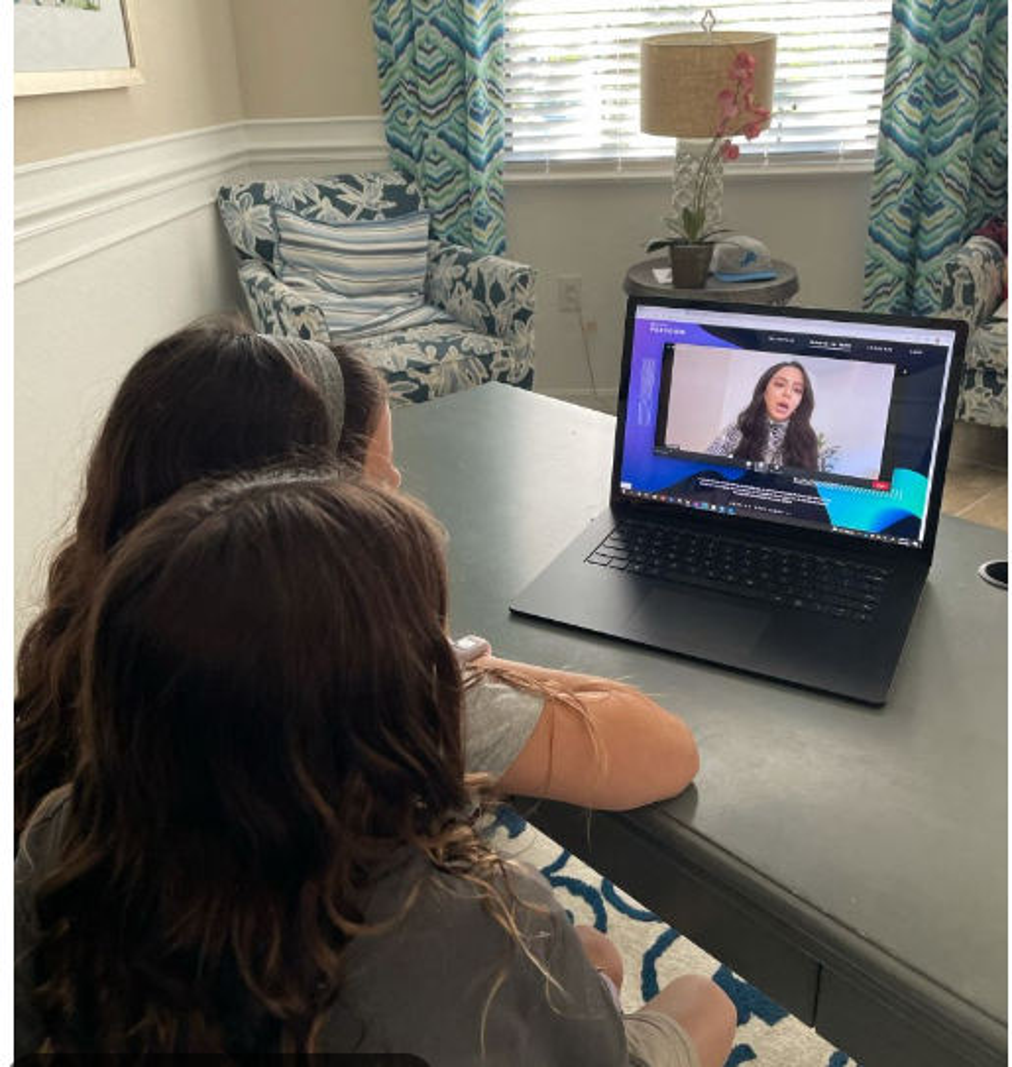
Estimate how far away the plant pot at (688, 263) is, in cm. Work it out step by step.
Opposite edges: (691, 243), (691, 289)
Physical span ~ 13.3 cm
Span in the image = 289 - 243 = 46 px
Focal length ~ 1030 px
Distance from the camera = focal length * physical span / span in the image = 1030 * 13.3 / 46 = 297.8 cm
